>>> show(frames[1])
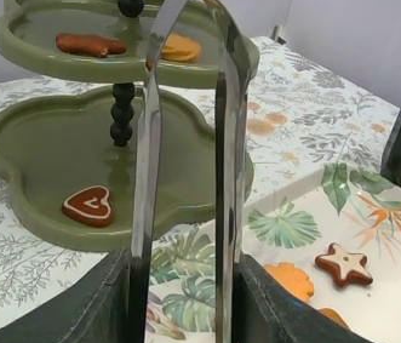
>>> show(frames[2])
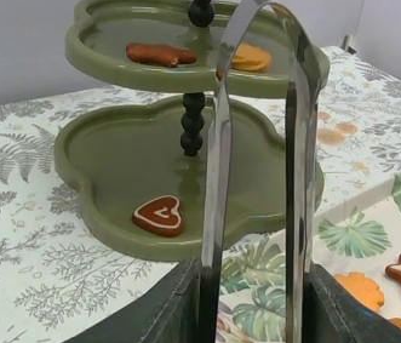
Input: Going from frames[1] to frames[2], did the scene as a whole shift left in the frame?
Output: no
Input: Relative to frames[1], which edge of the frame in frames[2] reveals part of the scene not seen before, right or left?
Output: left
